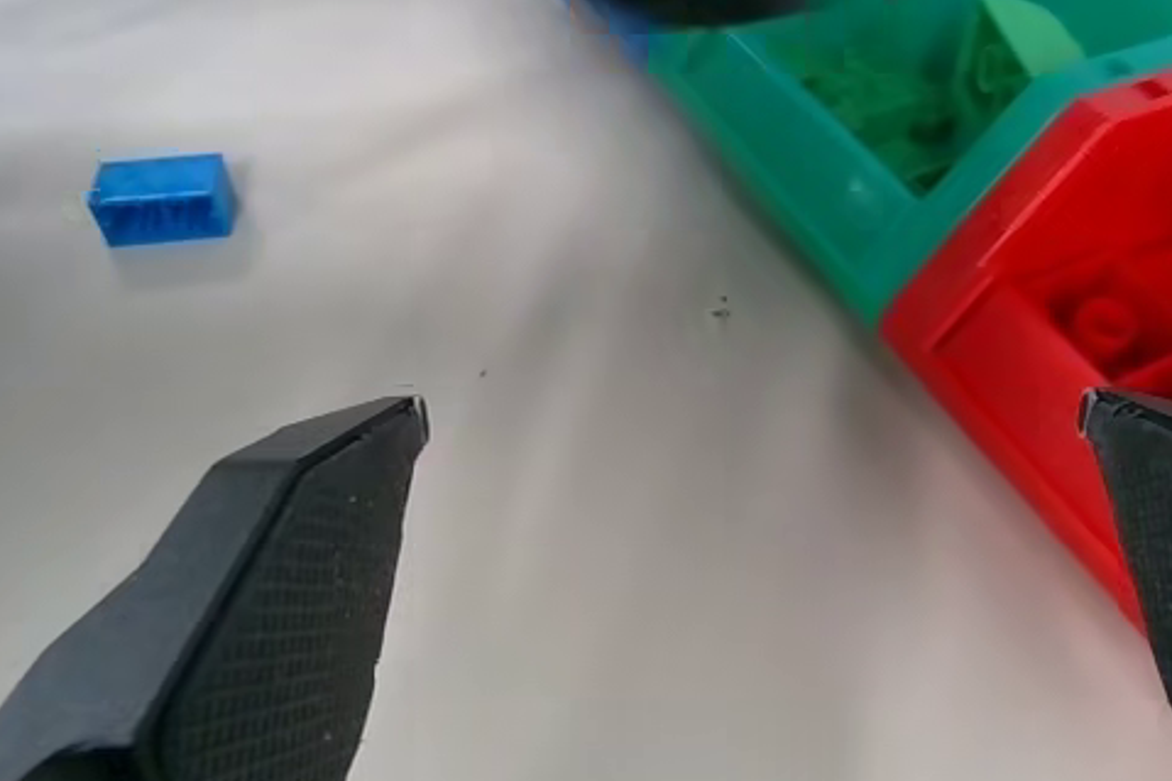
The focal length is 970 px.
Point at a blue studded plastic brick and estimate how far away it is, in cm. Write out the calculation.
Position in the image: (174, 199)
Edges: (158, 160), (165, 240)
Apparent size = √((165 − 158)² + (240 − 160)²) = 80 px
Actual size ≈ 2.1 cm
Distance = focal length × actual size ÷ apparent size = 970 × 2.1 ÷ 80 = 25.5 cm
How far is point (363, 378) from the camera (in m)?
0.243
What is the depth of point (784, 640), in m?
0.203
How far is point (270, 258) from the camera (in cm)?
26.7
